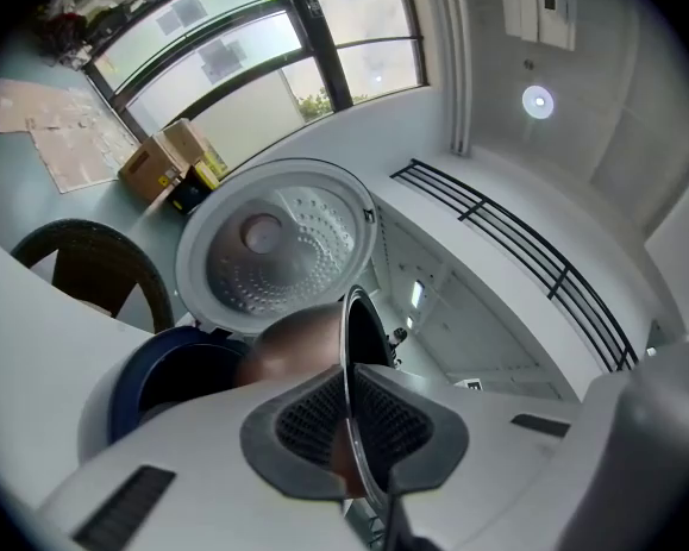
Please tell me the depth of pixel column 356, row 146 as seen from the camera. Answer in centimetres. 304.8
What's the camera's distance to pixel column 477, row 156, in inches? 127.6
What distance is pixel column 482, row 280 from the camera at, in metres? 1.965
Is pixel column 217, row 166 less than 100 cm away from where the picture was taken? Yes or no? No
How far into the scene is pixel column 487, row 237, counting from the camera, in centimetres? 242.2
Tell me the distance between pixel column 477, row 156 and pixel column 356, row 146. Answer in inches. 116.0
